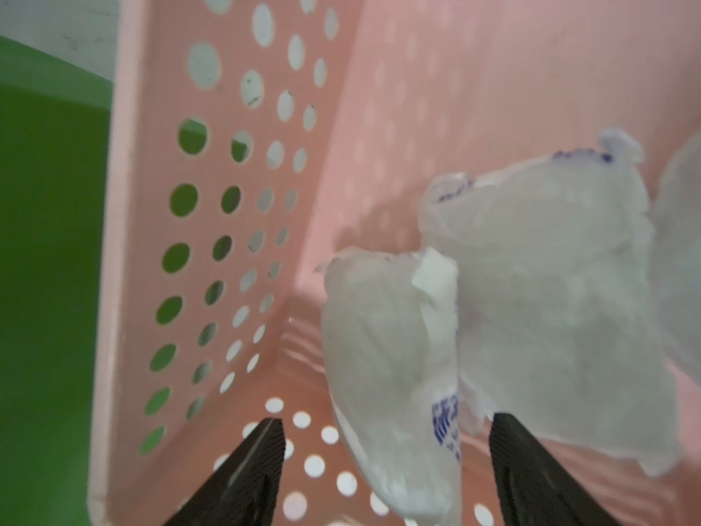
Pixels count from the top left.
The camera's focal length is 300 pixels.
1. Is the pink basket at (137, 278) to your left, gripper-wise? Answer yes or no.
yes
